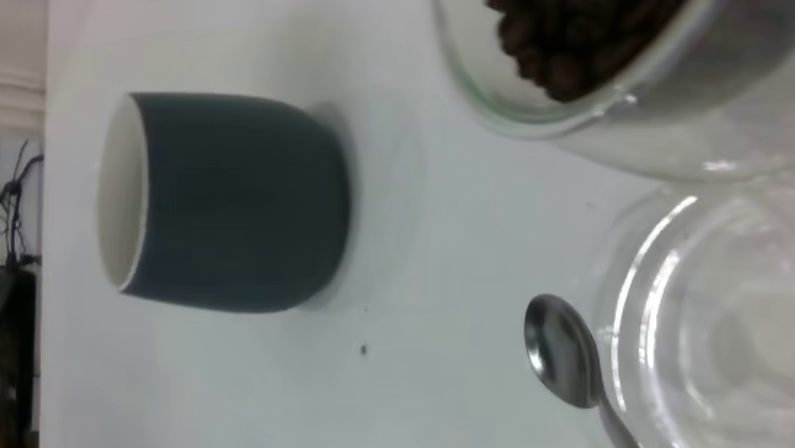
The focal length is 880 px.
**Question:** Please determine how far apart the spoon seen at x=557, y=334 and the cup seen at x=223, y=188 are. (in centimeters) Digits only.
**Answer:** 18.0

